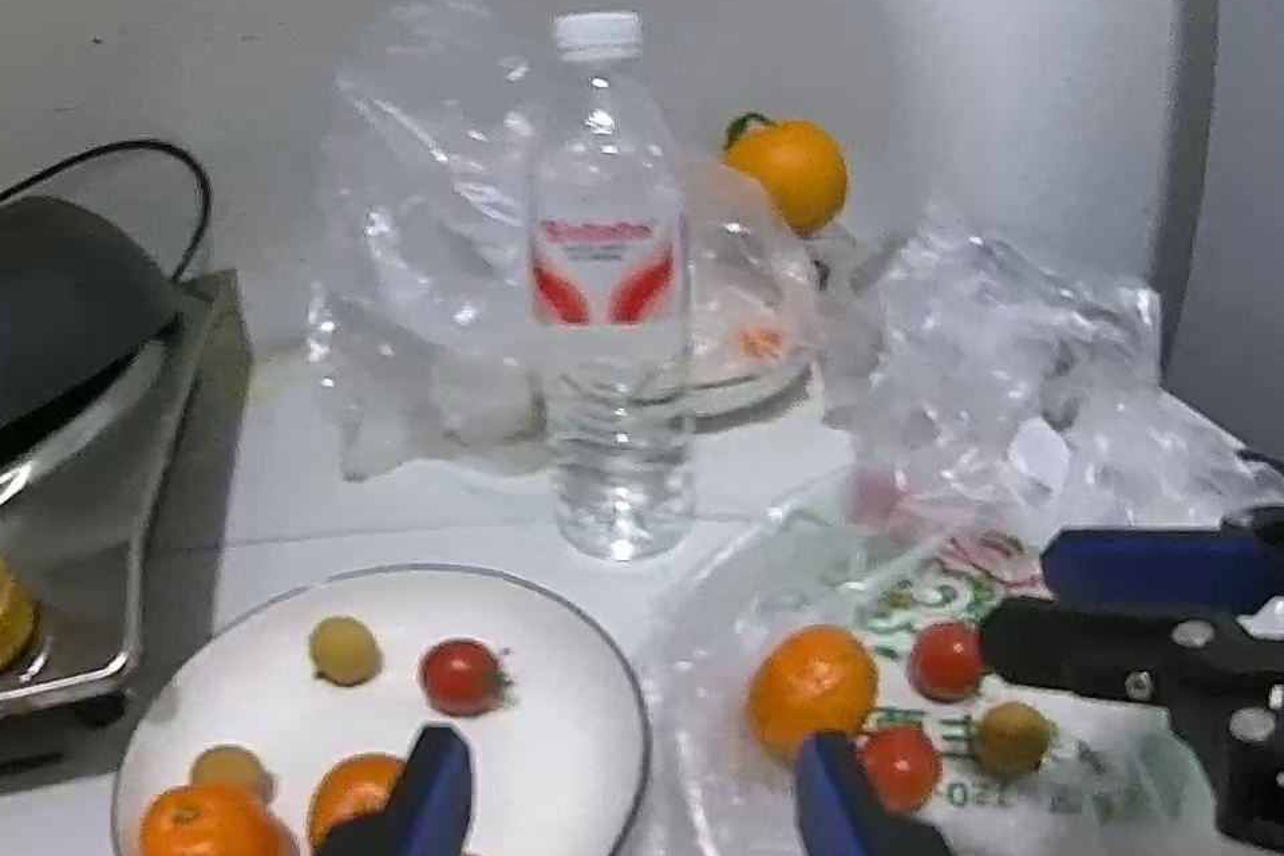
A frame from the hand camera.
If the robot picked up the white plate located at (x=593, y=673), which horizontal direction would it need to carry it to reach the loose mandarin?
Right

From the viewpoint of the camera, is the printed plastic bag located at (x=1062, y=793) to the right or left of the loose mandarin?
Right

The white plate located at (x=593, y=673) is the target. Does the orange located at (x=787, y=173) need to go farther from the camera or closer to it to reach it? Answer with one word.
Closer

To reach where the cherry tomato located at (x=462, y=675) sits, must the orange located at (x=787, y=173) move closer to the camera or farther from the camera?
Closer

